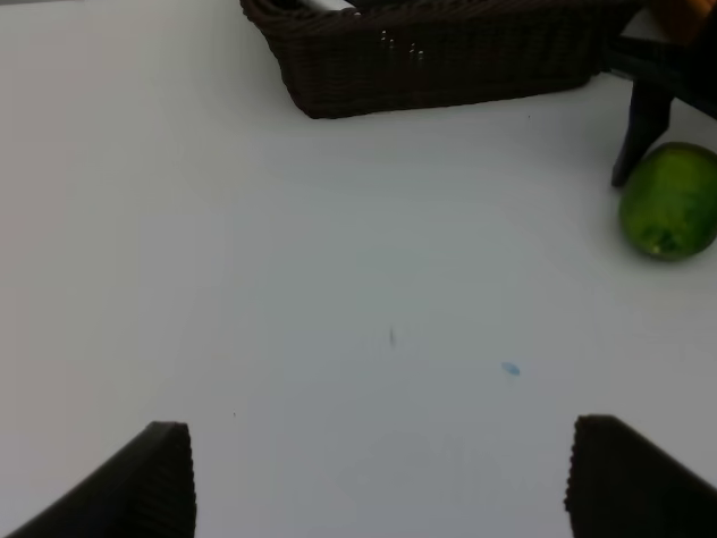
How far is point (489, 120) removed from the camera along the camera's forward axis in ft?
1.529

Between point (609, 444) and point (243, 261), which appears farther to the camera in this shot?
point (243, 261)

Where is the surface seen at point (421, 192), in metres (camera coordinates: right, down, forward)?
(0.039, -0.048, 0.430)

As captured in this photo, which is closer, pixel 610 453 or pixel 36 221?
pixel 610 453

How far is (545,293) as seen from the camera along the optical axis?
0.382 m

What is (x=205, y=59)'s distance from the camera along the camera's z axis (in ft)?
1.692

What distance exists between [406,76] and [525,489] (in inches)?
10.11

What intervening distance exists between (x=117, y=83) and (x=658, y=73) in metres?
0.360

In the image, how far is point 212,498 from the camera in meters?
0.320

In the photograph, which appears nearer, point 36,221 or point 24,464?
point 24,464

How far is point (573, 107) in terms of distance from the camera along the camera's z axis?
0.471 m

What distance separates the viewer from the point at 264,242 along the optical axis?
410mm

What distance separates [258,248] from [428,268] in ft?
0.331

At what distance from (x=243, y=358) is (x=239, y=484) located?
67 mm

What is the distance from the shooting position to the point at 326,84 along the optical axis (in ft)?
1.434

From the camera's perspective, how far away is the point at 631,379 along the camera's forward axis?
35.0 centimetres

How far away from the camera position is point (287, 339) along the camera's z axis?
0.370 metres

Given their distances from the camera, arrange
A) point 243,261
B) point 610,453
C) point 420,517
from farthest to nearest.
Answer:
1. point 243,261
2. point 420,517
3. point 610,453

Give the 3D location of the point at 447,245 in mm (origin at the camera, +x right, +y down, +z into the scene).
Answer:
(52, -14, 404)

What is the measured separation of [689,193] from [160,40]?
0.389 m

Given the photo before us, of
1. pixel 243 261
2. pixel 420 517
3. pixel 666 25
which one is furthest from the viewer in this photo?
pixel 666 25

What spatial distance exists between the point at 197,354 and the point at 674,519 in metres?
0.308

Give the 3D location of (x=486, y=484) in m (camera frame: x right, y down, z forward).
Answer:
(0.059, 0.099, 0.321)
